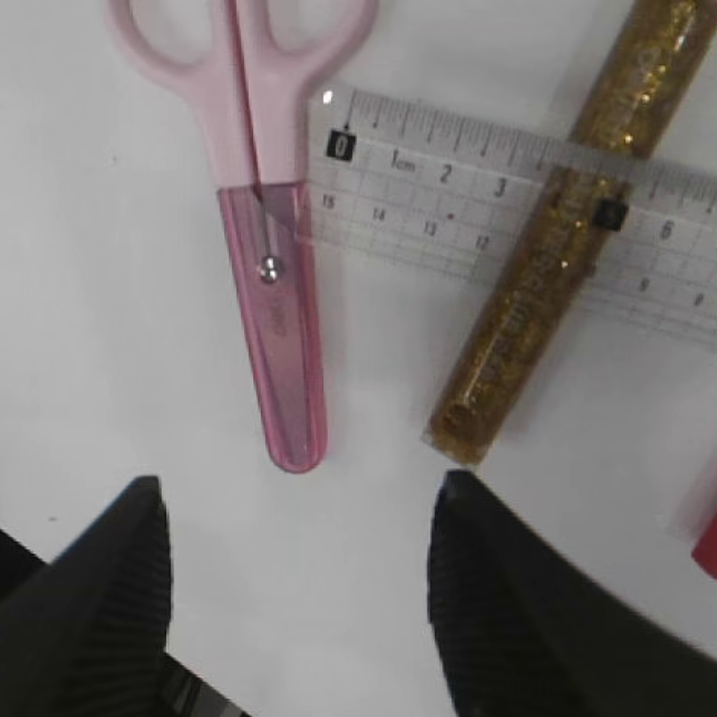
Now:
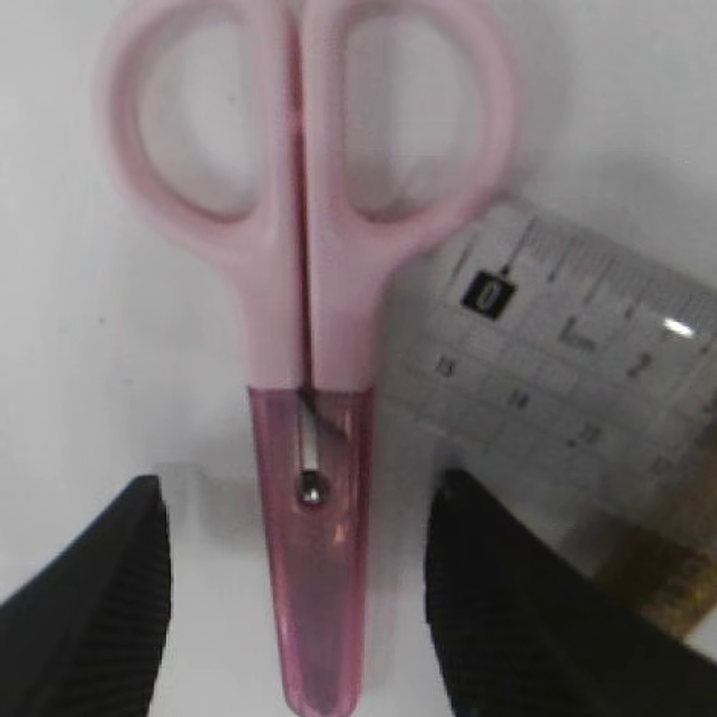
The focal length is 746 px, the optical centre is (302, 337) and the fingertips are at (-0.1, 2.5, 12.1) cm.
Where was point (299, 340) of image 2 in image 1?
[248, 145]
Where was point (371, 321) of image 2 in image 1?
[293, 123]
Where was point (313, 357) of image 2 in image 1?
[259, 158]
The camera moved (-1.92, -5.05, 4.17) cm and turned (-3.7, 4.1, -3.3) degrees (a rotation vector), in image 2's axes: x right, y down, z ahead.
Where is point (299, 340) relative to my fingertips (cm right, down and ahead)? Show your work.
Match in image 1: (248, 145)
Lens distortion: small
Corrected for the turn = (248, 145) rotated by (3.7, -4.1, 3.3) degrees = (205, 87)
Parallax in y = 87 - 340 = -253 px
Pixels from centre = 87 - 337 = -250 px
Depth = (focal length × move down - pixels from centre × move ahead) / parallax = (746 × (-5.05) - (-250) × 4.17) / (-253) = (-3767.3 - (-1042.5)) / (-253) = -2724.8 / (-253) = 10.8 cm
Right of the camera = (x - centre x) × depth / focal length = (299 - 302) × 10.8 / 746 = 0.0 cm
Down from the camera = (y - centre y) × depth / focal length = (340 - 337) × 10.8 / 746 = 0.0 cm
From the fingertips = (right, down, depth) - fingertips = (0.0, 0.0, 10.8) - (-0.1, 2.5, 12.1) = (0.1, -2.5, -1.3) cm
Would closing now pinch that exact spot? no
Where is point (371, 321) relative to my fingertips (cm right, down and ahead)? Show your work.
Match in image 1: (293, 123)
Lens distortion: small
Corrected for the turn = (293, 123) rotated by (3.7, -4.1, 3.3) degrees = (253, 67)
Parallax in y = 67 - 321 = -254 px
Pixels from centre = 67 - 337 = -270 px
Depth = (focal length × move down - pixels from centre × move ahead) / parallax = (746 × (-5.05) - (-270) × 4.17) / (-254) = (-3767.3 - (-1125.9)) / (-254) = -2641.4 / (-254) = 10.4 cm
Right of the camera = (x - centre x) × depth / focal length = (371 - 302) × 10.4 / 746 = 1.0 cm
Down from the camera = (y - centre y) × depth / focal length = (321 - 337) × 10.4 / 746 = -0.2 cm
From the fingertips = (right, down, depth) - fingertips = (1.0, -0.2, 10.4) - (-0.1, 2.5, 12.1) = (1.1, -2.7, -1.7) cm
Would closing now pinch that exact spot? no
